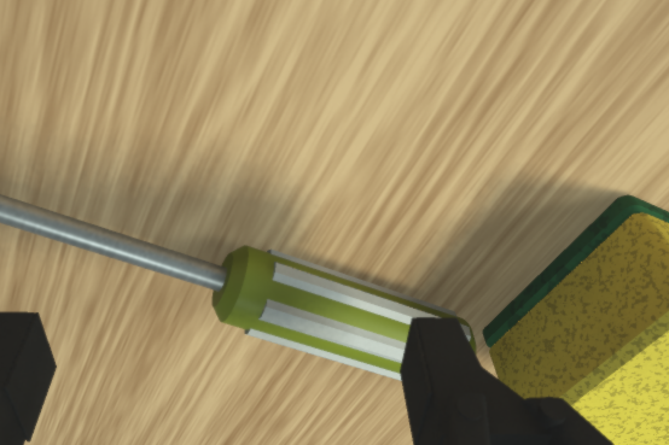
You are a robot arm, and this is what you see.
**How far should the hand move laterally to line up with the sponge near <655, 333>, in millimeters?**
right 93mm

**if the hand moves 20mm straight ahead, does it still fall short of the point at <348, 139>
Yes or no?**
yes

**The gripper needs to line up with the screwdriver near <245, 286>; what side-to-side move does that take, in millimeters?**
right 3mm

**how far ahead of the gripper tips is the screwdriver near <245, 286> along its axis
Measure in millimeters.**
~15mm

